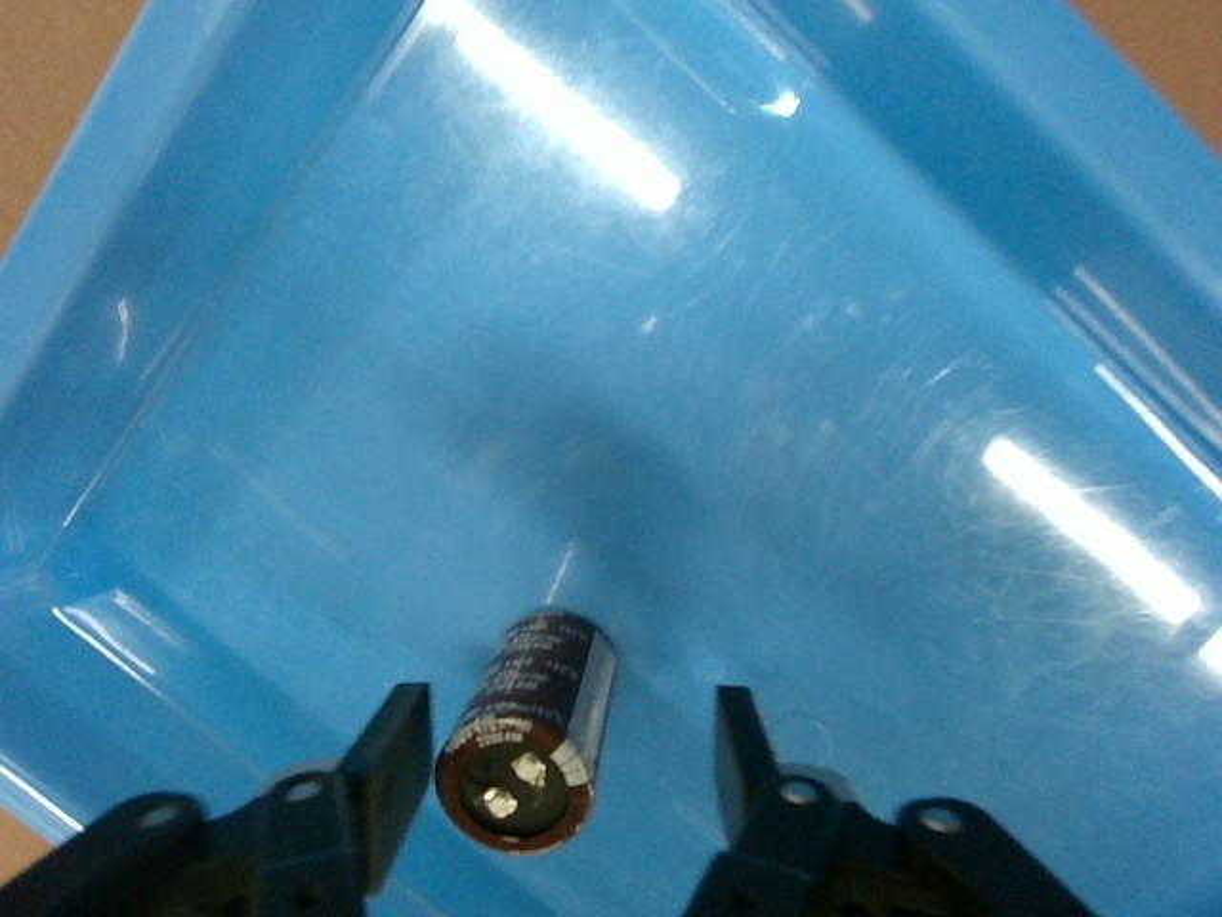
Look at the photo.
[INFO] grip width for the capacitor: 2.8 cm.
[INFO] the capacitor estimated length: 5.3 cm.
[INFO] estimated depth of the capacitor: 13.6 cm.
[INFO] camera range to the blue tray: 15.7 cm.
